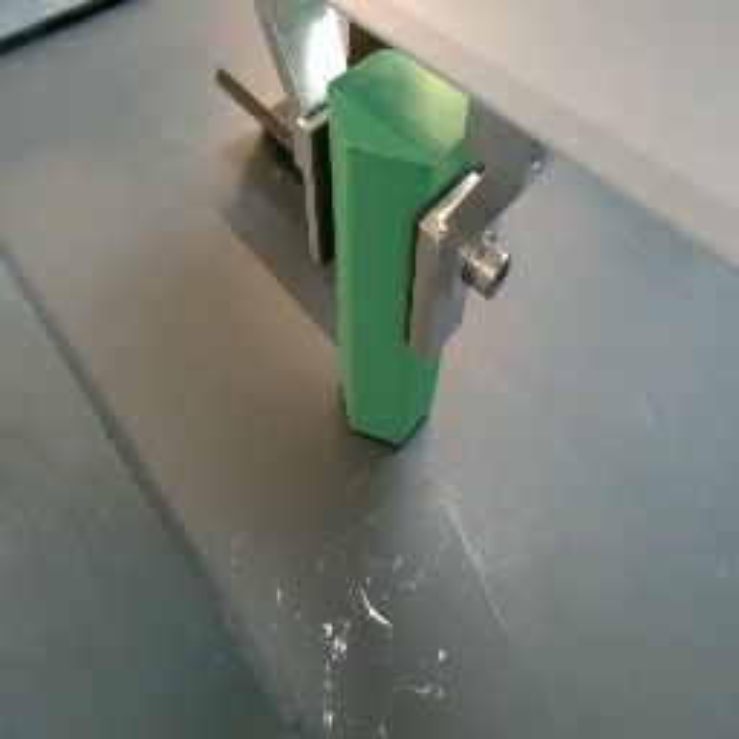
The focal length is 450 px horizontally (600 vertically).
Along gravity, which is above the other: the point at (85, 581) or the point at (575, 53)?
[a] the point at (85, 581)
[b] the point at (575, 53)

[b]

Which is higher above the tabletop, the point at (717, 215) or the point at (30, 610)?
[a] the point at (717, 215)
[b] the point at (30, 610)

[a]

